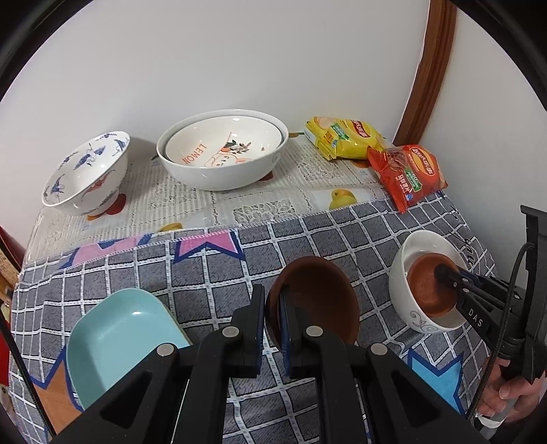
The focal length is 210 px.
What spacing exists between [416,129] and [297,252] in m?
0.561

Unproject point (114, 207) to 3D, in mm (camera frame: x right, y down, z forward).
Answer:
(-250, -49, 269)

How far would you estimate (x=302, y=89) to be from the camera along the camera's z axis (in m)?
0.347

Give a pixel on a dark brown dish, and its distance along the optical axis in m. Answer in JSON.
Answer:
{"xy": [318, 300], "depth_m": 0.139}

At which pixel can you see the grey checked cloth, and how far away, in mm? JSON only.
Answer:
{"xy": [212, 266], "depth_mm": 222}

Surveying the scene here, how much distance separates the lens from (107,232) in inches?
9.36

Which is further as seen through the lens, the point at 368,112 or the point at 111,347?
the point at 368,112

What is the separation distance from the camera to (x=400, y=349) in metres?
0.171

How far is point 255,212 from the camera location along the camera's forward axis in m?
0.264

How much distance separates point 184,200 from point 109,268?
14.2 cm

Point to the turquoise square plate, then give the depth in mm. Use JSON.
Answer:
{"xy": [116, 327], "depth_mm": 156}

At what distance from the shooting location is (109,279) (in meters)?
0.189

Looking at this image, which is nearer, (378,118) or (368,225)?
(368,225)

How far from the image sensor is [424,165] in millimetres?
295

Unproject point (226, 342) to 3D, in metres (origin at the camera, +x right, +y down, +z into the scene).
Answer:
(-0.016, 0.039, 0.071)

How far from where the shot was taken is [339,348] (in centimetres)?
6.6

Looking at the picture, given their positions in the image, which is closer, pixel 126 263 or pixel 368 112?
pixel 126 263

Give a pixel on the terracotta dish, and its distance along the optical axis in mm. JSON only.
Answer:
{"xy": [427, 286], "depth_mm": 181}

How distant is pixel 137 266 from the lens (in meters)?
0.205

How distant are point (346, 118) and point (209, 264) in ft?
1.505

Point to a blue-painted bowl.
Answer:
(85,174)

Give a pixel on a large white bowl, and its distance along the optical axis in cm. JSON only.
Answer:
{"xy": [222, 150], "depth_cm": 33.5}

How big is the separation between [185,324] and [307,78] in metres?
0.458
